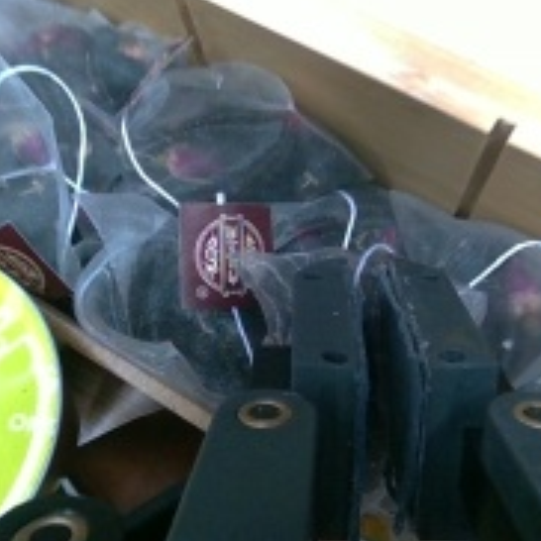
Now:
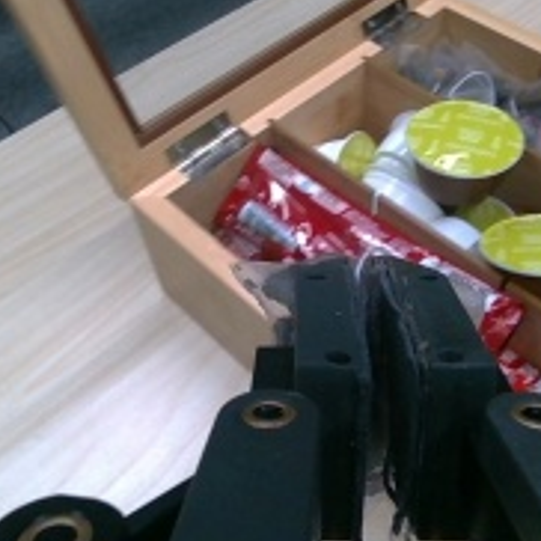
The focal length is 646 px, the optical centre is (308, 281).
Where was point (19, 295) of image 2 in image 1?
out of view
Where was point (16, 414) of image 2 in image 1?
out of view
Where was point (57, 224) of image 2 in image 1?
out of view
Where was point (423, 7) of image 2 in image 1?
out of view
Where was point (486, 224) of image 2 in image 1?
out of view
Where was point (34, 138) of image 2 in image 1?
out of view
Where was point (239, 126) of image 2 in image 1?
out of view
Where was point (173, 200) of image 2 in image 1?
out of view
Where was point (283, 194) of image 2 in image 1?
out of view
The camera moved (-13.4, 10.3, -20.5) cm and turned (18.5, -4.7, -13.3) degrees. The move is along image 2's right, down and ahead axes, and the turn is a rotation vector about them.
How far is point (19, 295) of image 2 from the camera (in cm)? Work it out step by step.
Same point in image 1: out of view, so can't triangulate
Depth ≈ 35.8 cm
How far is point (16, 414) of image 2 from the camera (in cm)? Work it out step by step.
Same point in image 1: out of view, so can't triangulate
Depth ≈ 31.5 cm
